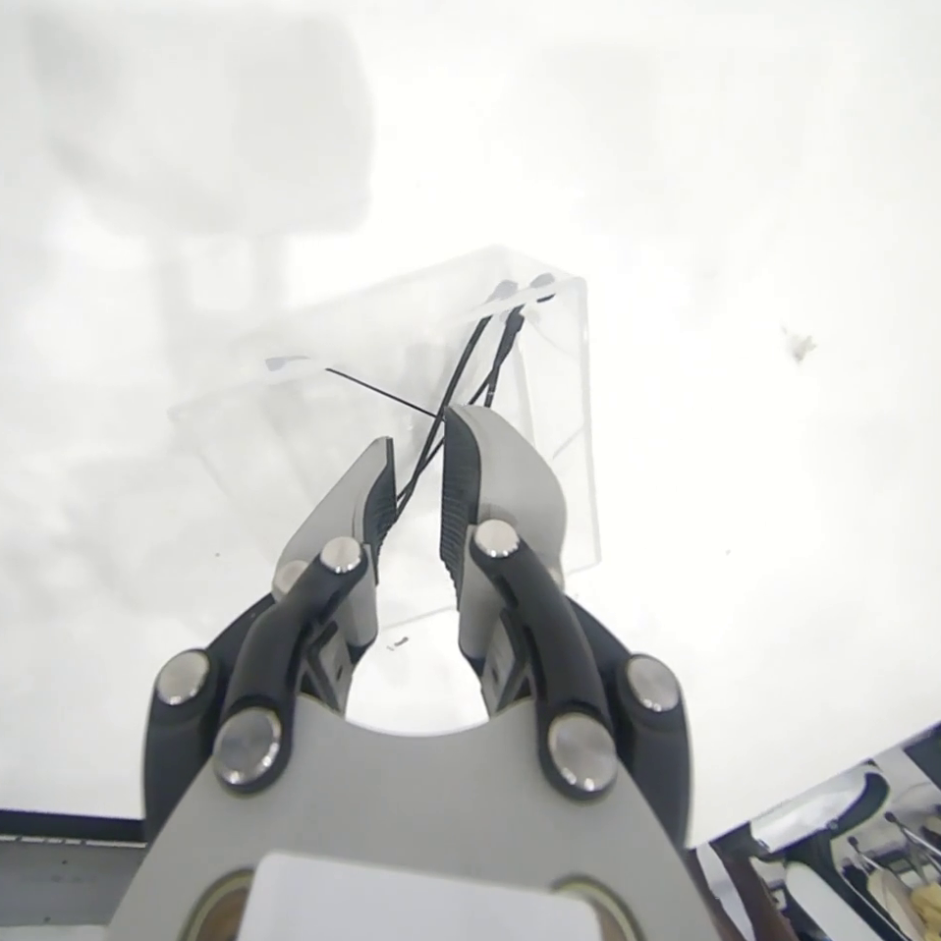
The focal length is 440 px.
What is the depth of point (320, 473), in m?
0.15
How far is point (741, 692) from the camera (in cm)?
29.7
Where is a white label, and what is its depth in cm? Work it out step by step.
Location: (420, 924)
Edges: (242, 921), (600, 921)
Span in pixels = 600 - 242 = 358 px
Physical span: about 3.5 cm
Depth = focal length * physical span / span in pixels = 440 * 3.5 / 358 = 4.3 cm
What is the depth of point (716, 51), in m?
0.11
